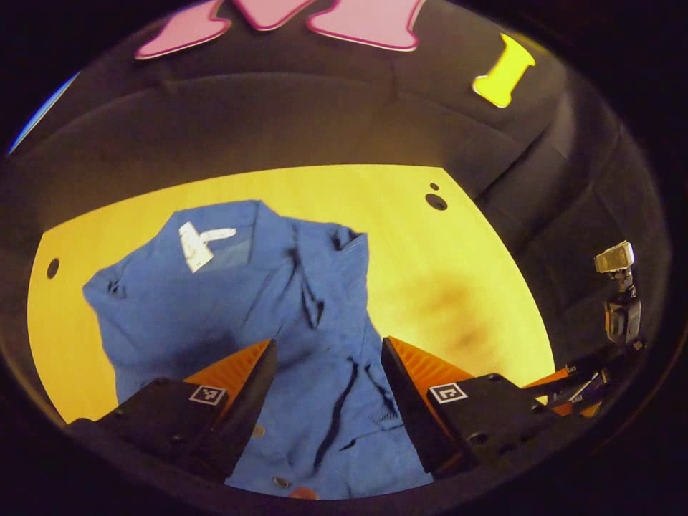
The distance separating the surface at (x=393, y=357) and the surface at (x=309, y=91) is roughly 341 millimetres.
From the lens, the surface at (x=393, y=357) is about 112 millimetres away.
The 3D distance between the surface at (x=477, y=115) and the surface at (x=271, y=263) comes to 504 millimetres.
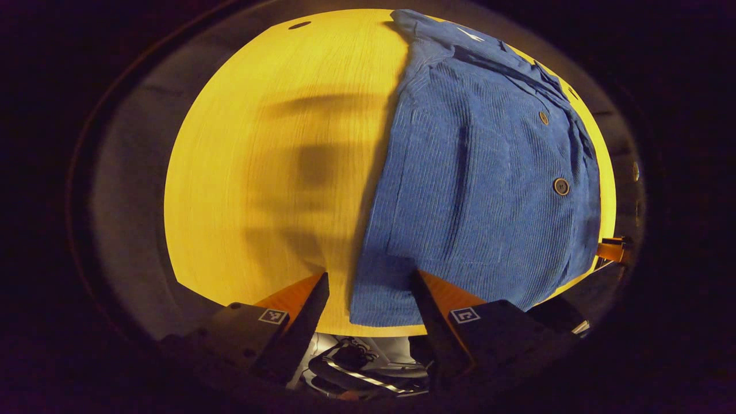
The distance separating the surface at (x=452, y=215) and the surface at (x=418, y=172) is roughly 47 millimetres.
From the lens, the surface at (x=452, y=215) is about 137 millimetres away.
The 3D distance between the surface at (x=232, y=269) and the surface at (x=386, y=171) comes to 198 millimetres.
